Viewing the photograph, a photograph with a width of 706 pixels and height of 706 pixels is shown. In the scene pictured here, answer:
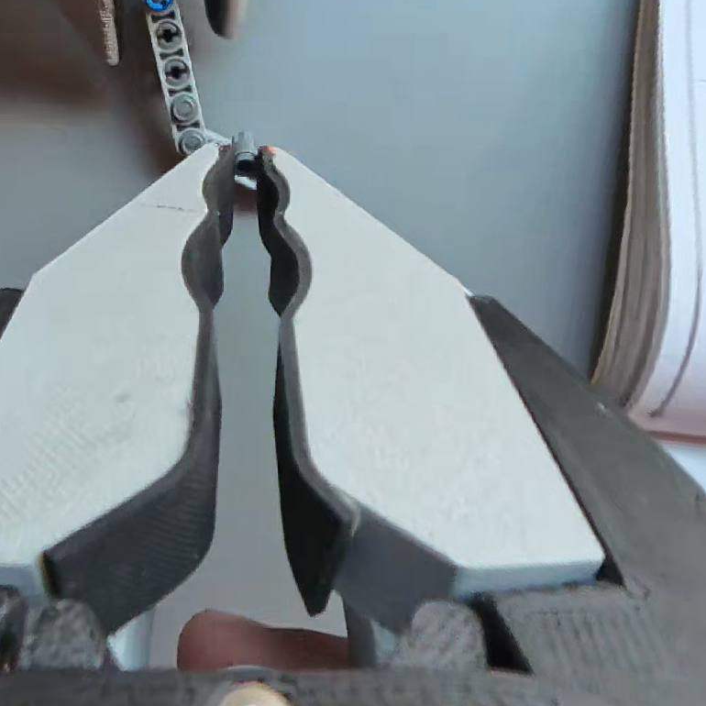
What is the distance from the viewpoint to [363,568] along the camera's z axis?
0.075 metres

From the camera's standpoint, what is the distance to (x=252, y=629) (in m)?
0.193

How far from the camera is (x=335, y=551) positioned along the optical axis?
0.249ft

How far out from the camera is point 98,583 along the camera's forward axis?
0.068m

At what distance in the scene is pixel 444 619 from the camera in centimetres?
6.6

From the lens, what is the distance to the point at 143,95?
16.3 centimetres

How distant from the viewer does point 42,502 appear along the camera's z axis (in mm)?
69

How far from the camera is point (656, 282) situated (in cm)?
17.2

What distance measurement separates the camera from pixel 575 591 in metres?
0.071
